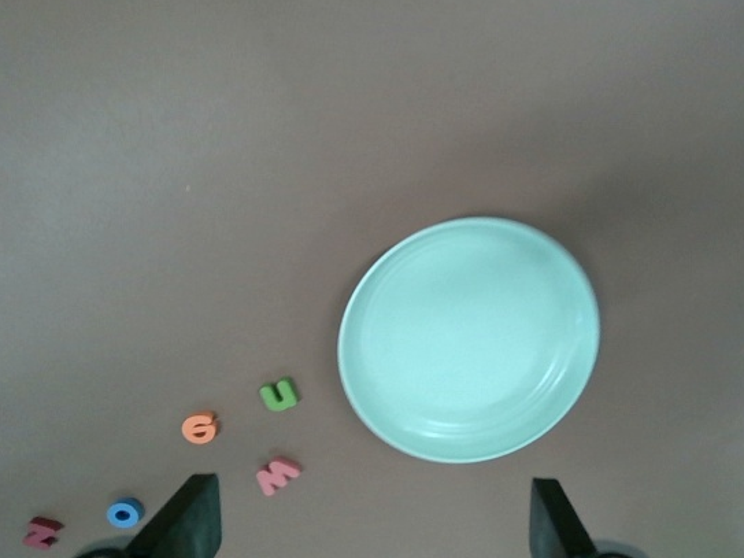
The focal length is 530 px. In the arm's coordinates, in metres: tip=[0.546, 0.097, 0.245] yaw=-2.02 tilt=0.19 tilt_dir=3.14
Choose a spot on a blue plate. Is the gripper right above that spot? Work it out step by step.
Blue plate: at (470, 335)
Going straight down, the gripper lands at: (370, 291)
Gap right in the picture ≈ 0.077 m
Gap up in the picture ≈ -0.042 m
Picture right, in the arm's axes = (cos(yaw), sin(yaw)) = (cos(-2.02), sin(-2.02)) = (-0.434, -0.901)
Picture up, in the arm's axes = (-sin(yaw), cos(yaw)) = (0.901, -0.434)
Move = gap right * picture right + gap up * picture up = 0.077 * (-0.434, -0.901) + (-0.042) * (0.901, -0.434) = (-0.071, -0.051) m
New position = tip + move = (0.546, 0.097) + (-0.071, -0.051) = (0.475, 0.046) m
Distance to move = sqrt((-0.071)^2 + (-0.051)^2) = 0.087 m
Lined up (within 0.02 m)? 0.087 >= 0.02, so no
